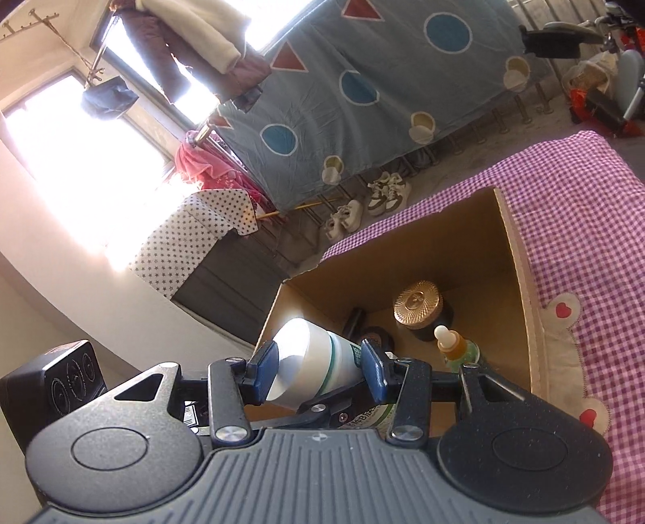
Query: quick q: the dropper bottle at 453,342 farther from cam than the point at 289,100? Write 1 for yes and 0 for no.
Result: 0
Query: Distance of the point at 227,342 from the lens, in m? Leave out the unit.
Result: 1.119
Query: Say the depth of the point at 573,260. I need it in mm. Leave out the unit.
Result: 230
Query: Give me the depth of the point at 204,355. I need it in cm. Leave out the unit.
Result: 103.0
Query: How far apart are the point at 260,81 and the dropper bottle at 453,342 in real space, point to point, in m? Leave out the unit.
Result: 1.238
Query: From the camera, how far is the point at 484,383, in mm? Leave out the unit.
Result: 77
